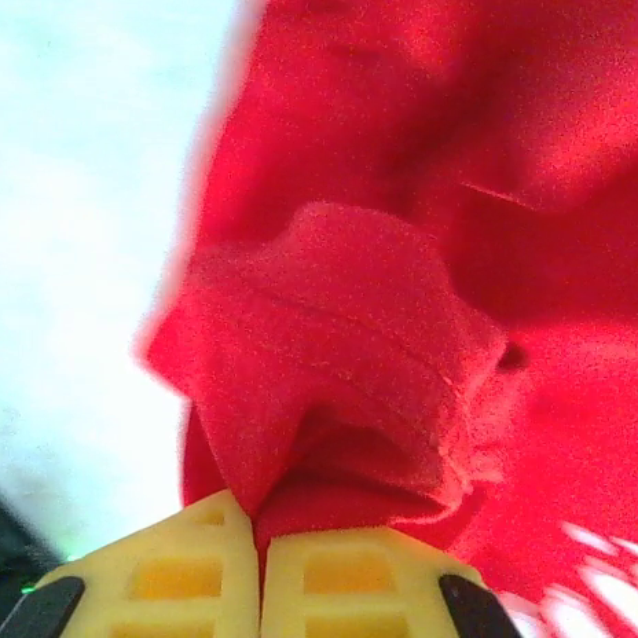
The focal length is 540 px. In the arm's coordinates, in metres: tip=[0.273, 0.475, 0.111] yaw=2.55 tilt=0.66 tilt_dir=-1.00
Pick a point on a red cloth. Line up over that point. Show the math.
Red cloth: at (447, 171)
Where the gripper would land: (422, 379)
Error right in the picture ≈ 0.003 m
Error up in the picture ≈ 0.061 m
Picture right, in the arm's axes = (cos(yaw), sin(yaw)) = (cos(2.55), sin(2.55)) = (-0.830, 0.558)
Picture up, in the arm's axes = (-sin(yaw), cos(yaw)) = (-0.558, -0.830)
Move = error right · picture right + error up · picture up = 0.003 · (-0.830, 0.558) + 0.061 · (-0.558, -0.830) = (-0.037, -0.049) m
Target = tip + move = (0.273, 0.475) + (-0.037, -0.049) = (0.236, 0.426) m
Length of the move = √((-0.037)² + (-0.049)²) = 0.061 m
Lined up before the move (within 0.02 m)? 0.061 ≥ 0.02, so no
